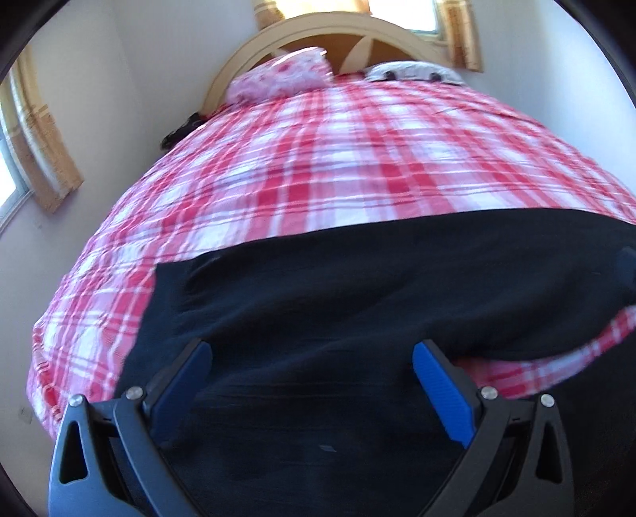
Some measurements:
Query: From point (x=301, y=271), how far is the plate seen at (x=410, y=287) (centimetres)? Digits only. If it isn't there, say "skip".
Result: skip
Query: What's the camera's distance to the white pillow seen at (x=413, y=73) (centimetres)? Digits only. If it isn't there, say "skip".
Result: 90.5
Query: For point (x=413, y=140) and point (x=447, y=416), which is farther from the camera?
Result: point (x=413, y=140)
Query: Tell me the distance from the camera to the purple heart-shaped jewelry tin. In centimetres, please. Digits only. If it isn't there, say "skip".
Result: skip
